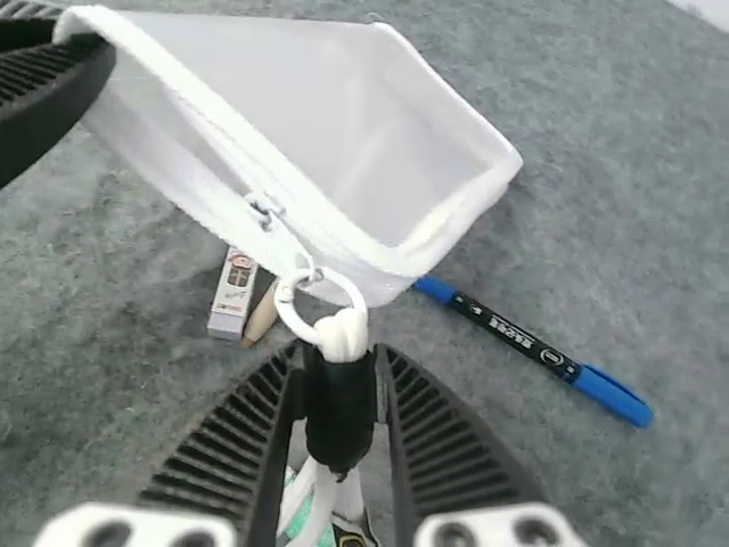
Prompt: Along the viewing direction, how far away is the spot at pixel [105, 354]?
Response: Roughly 0.247 m.

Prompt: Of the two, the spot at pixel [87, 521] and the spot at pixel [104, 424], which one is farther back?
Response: I think the spot at pixel [104, 424].

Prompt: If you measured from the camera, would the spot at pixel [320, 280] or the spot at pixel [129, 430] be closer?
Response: The spot at pixel [320, 280] is in front.

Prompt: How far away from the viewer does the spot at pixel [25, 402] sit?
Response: It's roughly 0.236 m from the lens.

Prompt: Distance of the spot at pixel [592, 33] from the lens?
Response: Estimated at 0.364 m.

